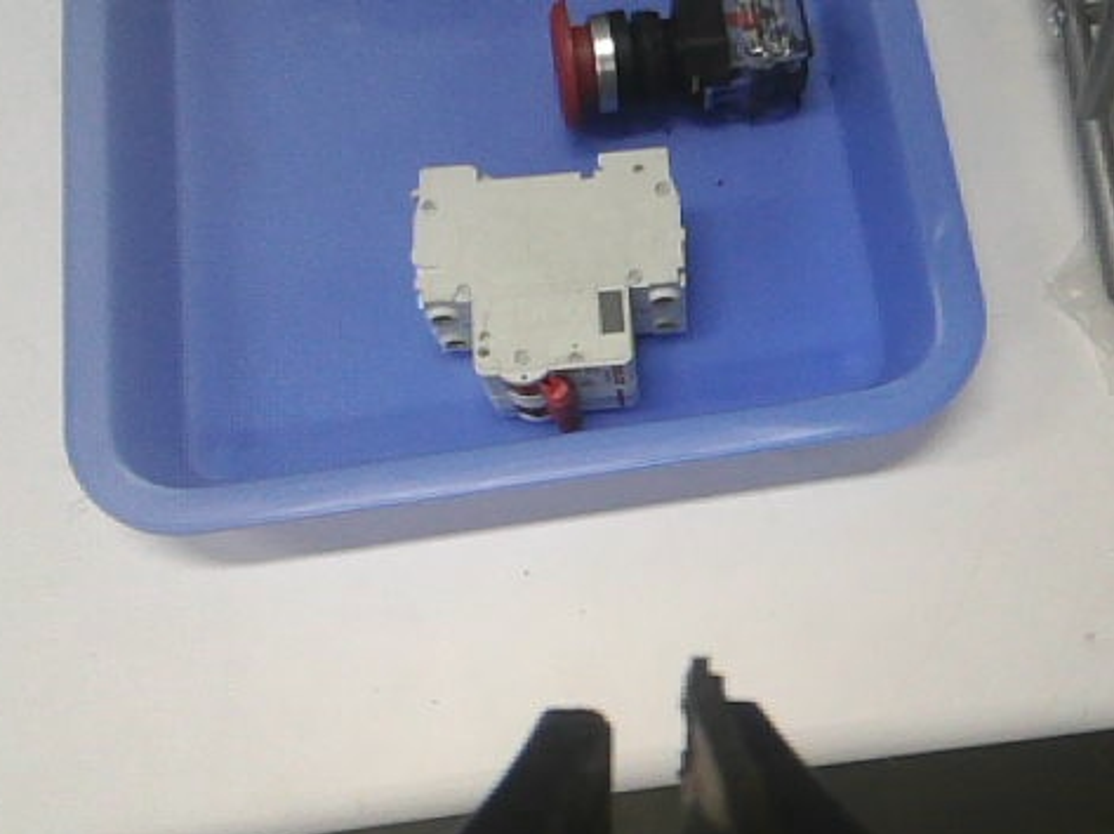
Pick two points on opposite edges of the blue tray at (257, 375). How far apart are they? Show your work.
Actual size ≈ 26.1 cm
Edge pixels: (67, 266), (971, 266)
Size in pixels = 971 − 67 = 904 px
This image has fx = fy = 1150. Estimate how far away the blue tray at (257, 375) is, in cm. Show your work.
Depth = focal length × actual size ÷ size in pixels = 1150 × 26.1 ÷ 904 = 33.2 cm
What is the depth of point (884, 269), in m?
0.347
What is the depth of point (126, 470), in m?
0.321
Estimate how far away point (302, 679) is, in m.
0.335
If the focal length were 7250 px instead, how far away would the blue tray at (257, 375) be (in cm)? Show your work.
Depth = focal length × actual size ÷ size in pixels = 7250 × 26.1 ÷ 904 = 209.3 cm
